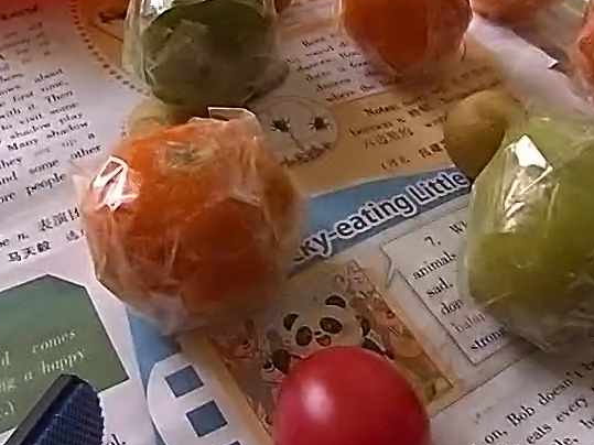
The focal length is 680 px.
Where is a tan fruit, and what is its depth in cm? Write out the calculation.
Position in the image: (477, 121)
Endpoints: (452, 161), (500, 89)
Size in pixels = sqrt((500 - 452)**2 + (161 - 89)**2) = 87 px
Actual size ~ 2.2 cm
Depth = focal length * actual size / size in pixels = 680 * 2.2 / 87 = 17.2 cm
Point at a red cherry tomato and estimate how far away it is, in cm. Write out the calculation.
Position in the image: (348, 424)
Endpoints: (272, 433), (428, 433)
Size in pixels = 428 - 272 = 156 px
Actual size ~ 2.5 cm
Depth = focal length * actual size / size in pixels = 680 * 2.5 / 156 = 10.9 cm
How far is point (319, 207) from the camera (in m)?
0.16
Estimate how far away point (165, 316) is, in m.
0.12
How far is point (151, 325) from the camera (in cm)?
13.5
